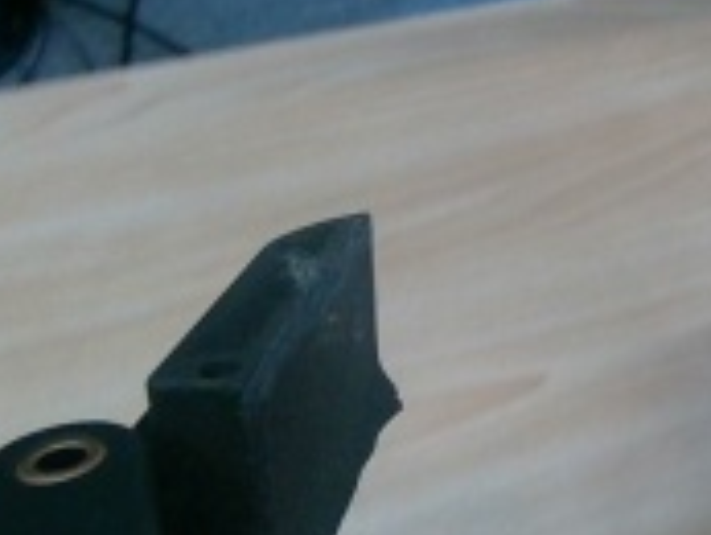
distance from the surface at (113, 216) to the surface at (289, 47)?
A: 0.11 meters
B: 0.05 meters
A: 0.11 meters
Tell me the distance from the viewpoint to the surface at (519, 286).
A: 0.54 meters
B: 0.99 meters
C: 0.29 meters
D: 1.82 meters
C: 0.29 meters
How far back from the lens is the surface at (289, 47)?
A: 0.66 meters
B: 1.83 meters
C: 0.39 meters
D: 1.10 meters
C: 0.39 meters
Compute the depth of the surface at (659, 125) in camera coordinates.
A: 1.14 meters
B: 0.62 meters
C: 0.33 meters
C: 0.33 meters
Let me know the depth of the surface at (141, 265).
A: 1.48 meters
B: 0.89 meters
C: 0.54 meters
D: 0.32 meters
D: 0.32 meters
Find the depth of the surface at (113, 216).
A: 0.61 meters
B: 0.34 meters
B: 0.34 meters
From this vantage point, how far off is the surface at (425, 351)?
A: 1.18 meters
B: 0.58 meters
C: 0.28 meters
C: 0.28 meters
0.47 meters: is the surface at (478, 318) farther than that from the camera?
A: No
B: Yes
A: No
